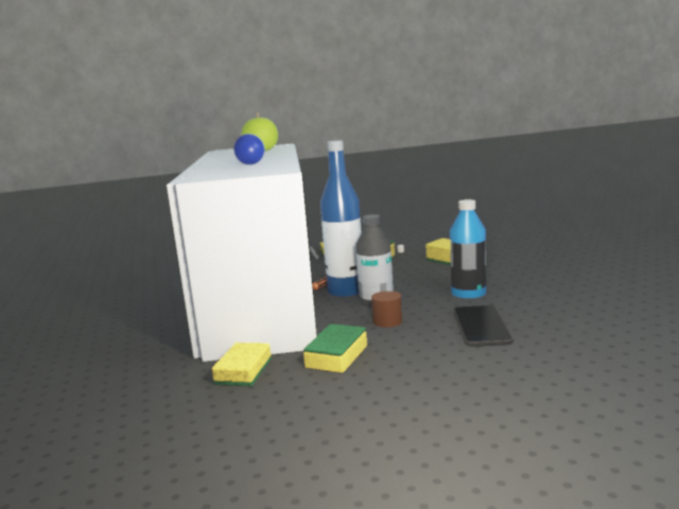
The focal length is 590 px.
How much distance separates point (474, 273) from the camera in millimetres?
1098

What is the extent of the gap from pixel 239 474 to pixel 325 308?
49.8 cm

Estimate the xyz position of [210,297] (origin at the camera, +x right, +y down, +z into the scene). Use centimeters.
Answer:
(-19.8, 6.6, 90.7)

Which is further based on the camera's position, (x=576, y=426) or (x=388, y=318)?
(x=388, y=318)

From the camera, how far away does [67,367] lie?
0.950 m

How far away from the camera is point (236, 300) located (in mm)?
912

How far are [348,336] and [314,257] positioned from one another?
0.576 meters

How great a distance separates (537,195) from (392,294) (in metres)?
1.144

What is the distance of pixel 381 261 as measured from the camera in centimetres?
107.9

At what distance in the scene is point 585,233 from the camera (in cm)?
148.1

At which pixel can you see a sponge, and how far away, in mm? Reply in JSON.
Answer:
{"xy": [335, 348], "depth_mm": 867}

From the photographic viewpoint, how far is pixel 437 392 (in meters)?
0.785

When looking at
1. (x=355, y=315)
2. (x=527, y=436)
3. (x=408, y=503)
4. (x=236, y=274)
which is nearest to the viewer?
(x=408, y=503)

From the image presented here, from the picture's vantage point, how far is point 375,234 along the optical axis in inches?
42.36

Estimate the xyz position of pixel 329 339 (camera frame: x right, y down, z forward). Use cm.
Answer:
(-1.5, 13.0, 89.8)

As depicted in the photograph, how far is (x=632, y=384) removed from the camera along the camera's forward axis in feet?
2.520

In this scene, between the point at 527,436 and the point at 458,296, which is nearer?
the point at 527,436

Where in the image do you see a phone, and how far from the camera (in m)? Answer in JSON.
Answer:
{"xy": [482, 326], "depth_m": 0.963}

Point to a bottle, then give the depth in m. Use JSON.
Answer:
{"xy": [373, 260], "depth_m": 1.076}

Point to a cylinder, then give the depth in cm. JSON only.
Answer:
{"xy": [386, 309], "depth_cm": 99.9}

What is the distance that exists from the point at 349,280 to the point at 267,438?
19.52 inches
